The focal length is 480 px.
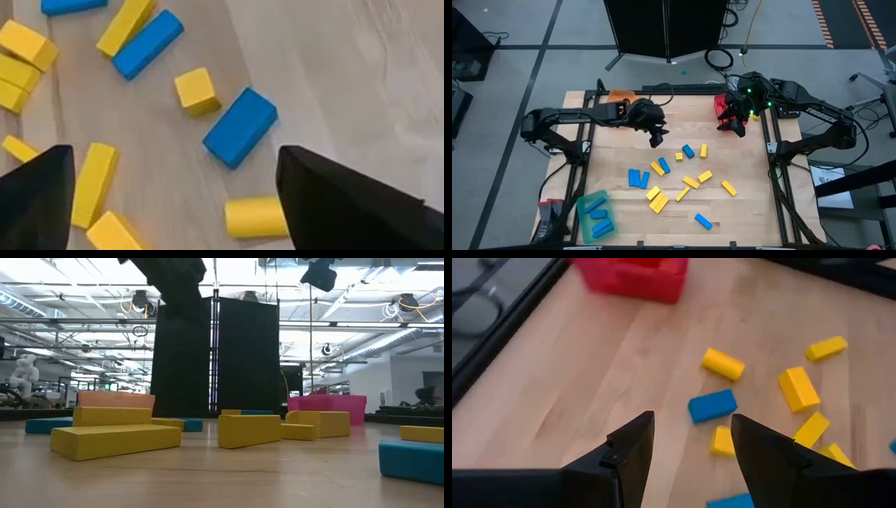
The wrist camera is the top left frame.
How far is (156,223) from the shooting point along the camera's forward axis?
1.359ft

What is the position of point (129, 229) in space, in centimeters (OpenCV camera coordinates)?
(-7.9, 8.7, 40.1)

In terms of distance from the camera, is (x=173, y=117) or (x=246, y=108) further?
(x=173, y=117)

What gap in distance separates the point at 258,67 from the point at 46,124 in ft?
0.71

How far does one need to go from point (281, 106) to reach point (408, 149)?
0.10 m

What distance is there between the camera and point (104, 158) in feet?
1.39

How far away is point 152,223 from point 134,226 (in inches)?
0.65

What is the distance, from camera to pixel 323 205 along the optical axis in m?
0.09

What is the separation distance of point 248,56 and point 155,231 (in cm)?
17.6

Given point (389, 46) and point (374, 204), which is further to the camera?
point (389, 46)

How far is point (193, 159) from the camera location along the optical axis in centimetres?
42.4

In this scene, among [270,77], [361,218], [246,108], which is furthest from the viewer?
[270,77]

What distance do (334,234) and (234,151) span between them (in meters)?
0.30

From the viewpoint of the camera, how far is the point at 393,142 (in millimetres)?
399

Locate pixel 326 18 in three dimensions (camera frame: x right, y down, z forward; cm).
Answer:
(9.0, -9.5, 43.8)

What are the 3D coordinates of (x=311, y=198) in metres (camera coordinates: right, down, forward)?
(0.016, 0.013, 0.096)

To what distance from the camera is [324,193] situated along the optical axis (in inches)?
3.61

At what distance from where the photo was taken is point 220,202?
1.345ft

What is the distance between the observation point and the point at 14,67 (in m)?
0.47

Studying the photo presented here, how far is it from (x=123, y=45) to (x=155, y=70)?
0.135 feet

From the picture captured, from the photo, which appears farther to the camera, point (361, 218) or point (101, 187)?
point (101, 187)

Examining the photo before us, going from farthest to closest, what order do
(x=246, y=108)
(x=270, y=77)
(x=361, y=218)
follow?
1. (x=270, y=77)
2. (x=246, y=108)
3. (x=361, y=218)

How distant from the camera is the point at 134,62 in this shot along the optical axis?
0.45 metres
